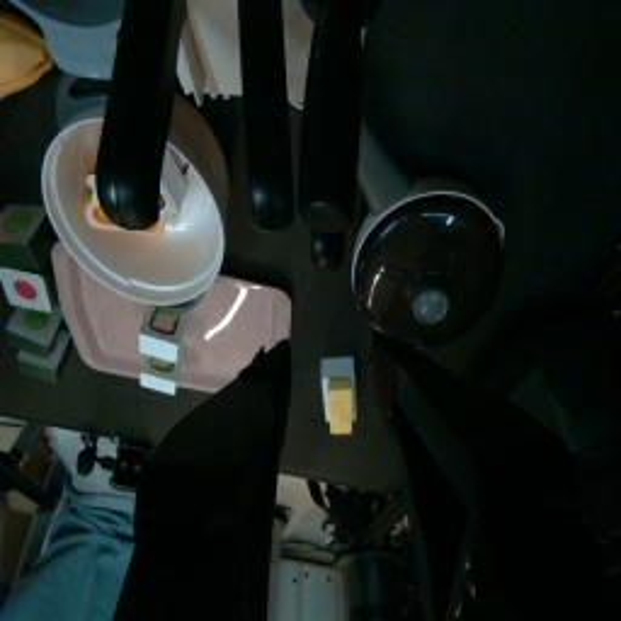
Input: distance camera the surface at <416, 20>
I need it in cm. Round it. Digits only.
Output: 23
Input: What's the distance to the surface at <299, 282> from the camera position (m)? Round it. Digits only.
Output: 0.36
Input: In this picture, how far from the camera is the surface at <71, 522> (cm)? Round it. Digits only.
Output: 87
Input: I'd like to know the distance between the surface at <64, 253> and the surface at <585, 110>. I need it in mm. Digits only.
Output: 412
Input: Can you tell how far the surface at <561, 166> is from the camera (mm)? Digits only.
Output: 277
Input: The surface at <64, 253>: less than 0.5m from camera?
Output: yes
